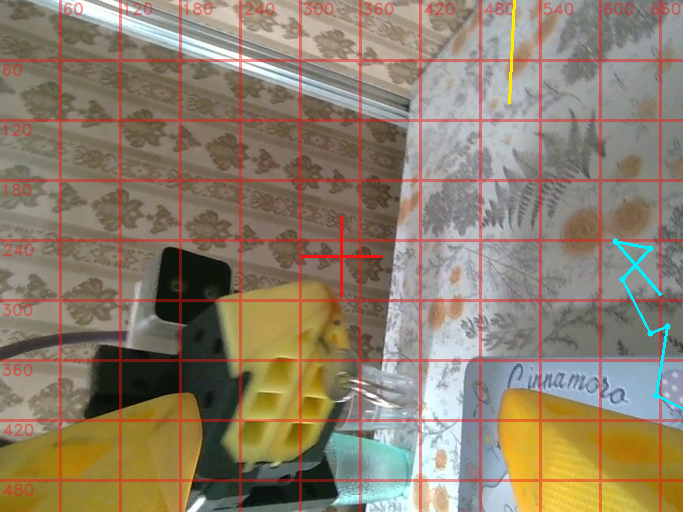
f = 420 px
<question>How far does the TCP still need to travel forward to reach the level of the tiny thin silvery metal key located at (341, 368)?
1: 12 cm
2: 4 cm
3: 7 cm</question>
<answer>2</answer>
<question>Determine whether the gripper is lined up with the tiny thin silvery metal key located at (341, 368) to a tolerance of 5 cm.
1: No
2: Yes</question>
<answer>2</answer>
